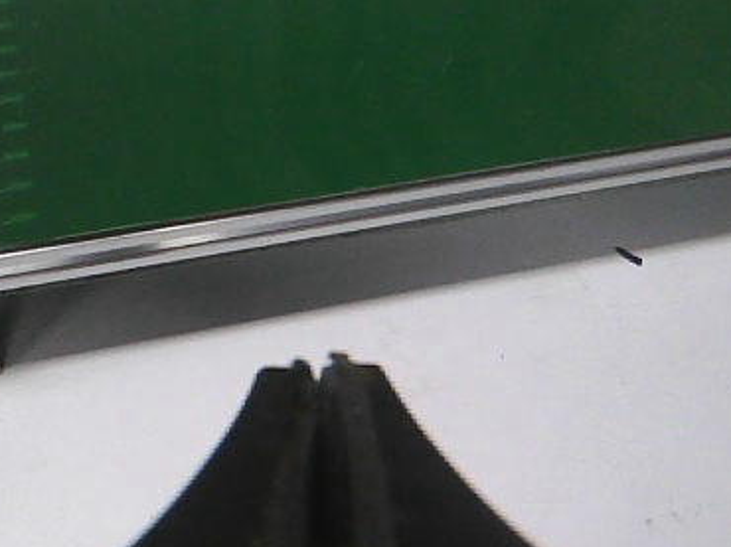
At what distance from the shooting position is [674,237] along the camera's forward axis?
1.490 ft

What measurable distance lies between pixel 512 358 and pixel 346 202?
4.06 inches

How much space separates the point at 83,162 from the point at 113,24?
7.8 cm

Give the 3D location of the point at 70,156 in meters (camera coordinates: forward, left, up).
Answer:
(0.353, 0.110, 0.043)

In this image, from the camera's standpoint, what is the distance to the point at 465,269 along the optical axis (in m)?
0.430

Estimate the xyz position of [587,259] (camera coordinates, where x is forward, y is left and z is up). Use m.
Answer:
(0.440, -0.099, 0.007)

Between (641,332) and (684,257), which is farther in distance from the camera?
(684,257)

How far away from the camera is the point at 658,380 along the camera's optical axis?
1.337 feet

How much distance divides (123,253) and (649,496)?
0.215m

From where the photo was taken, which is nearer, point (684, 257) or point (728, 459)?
point (728, 459)

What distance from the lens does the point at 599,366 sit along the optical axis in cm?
40.8

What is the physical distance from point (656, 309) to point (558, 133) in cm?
9.6

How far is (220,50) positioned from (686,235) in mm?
229

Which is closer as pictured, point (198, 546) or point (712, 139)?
point (198, 546)

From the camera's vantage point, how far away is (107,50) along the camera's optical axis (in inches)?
15.26

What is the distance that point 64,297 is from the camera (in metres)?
0.399

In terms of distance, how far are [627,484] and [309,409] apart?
0.295 m

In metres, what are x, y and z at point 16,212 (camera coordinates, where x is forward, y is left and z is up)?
(0.336, 0.123, 0.021)

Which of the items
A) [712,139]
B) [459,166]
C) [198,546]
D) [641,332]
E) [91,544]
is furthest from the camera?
[641,332]

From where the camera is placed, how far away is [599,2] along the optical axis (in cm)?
43.7

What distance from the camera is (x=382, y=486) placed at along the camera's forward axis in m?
0.089

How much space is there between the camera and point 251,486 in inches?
3.52

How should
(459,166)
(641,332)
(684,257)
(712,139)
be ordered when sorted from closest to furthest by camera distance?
(459,166) < (712,139) < (641,332) < (684,257)
